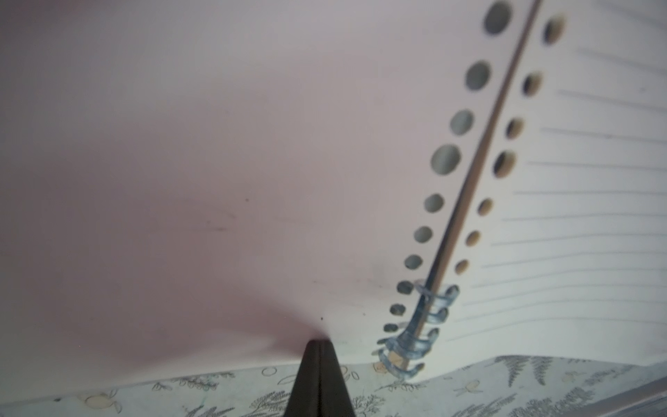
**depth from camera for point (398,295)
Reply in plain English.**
0.087 metres.

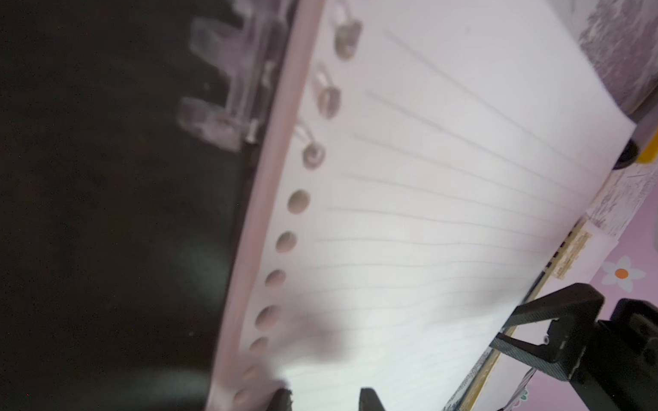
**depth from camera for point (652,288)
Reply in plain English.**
0.496 metres.

